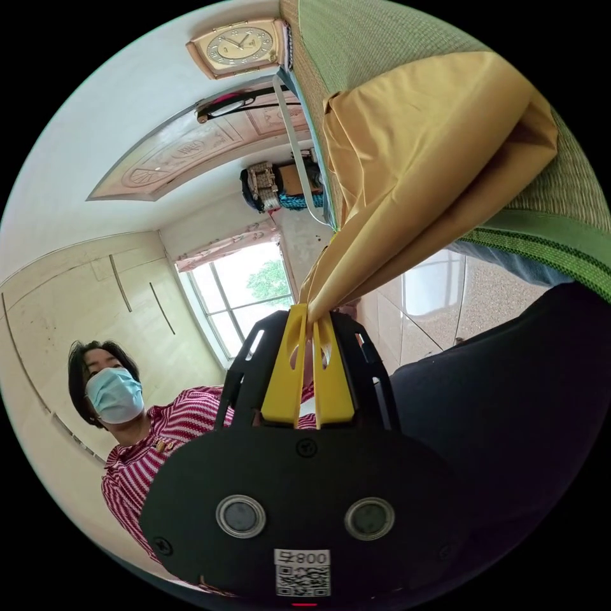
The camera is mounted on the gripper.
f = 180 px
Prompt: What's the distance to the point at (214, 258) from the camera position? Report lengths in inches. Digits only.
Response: 127.8

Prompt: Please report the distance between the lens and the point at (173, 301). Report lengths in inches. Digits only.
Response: 129.6

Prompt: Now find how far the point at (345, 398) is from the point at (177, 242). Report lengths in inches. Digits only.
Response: 173.3

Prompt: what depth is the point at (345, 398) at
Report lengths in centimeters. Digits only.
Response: 6.6

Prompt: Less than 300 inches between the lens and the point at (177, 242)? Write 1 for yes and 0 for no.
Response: 1

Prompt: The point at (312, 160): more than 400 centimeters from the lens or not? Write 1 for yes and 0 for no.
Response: 0

